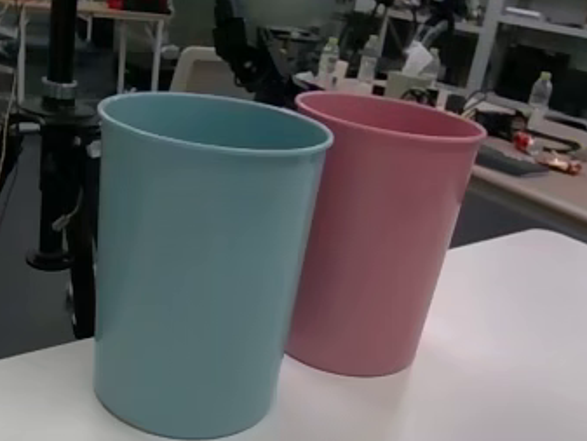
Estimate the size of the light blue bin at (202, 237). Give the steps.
True size ≈ 26.5 cm
Edge pixels: (209, 437), (216, 99)
Size in pixels = √((216 − 209)² + (437 − 99)²) = 338 px
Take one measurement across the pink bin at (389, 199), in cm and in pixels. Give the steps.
True size ≈ 26.1 cm
Edge pixels: (381, 373), (391, 99)
Size in pixels = √((391 − 381)² + (373 − 99)²) = 274 px
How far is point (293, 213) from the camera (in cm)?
45.3
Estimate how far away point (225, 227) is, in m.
0.429
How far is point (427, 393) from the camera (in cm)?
60.8
